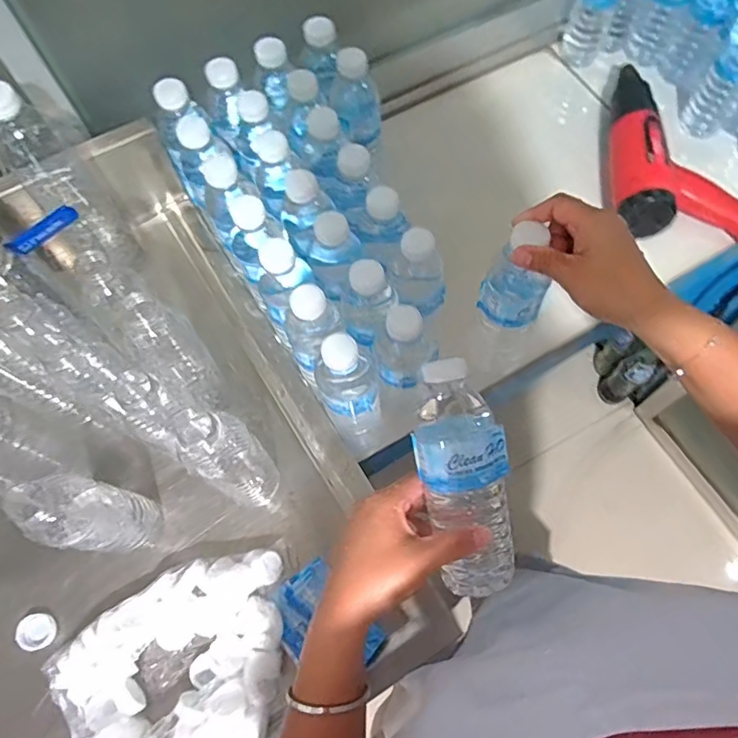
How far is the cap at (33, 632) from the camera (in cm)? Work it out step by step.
Endpoints: (14, 632), (58, 632)
Actual size ≈ 4.1 cm
Apparent size = 58 - 14 = 44 px
Focal length ≈ 520 px
Depth = focal length × actual size / apparent size = 520 × 4.1 / 44 = 48.5 cm
